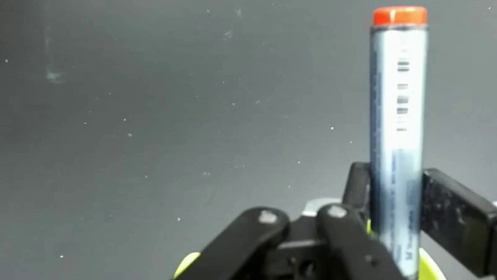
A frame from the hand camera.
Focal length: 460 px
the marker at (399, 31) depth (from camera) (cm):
14.4
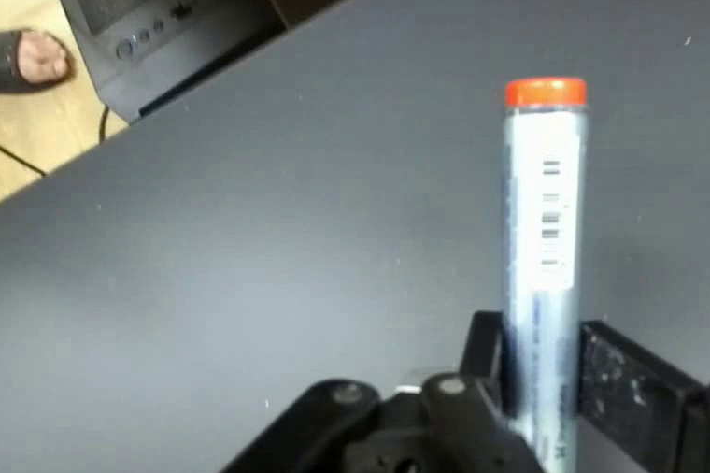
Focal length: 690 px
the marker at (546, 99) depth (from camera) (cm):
14.2
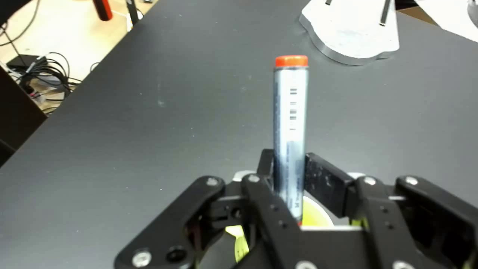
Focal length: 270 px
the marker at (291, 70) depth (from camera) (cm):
14.2
